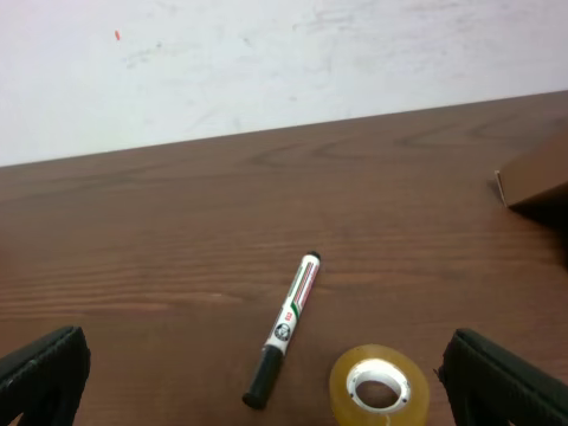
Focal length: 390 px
**How far is it, along the gripper's heading, from the fingertips to the tape roll (mm)?**
98

**How much left-right adjustment before the fingers are lined up with the black-capped white marker (mm)?**
right by 11

**If I wanted my jaws lined up with the tape roll, how far would I slide sideways (mm)?**
right by 67

**you need to point at the tape roll - up or down in your camera picture?**
down

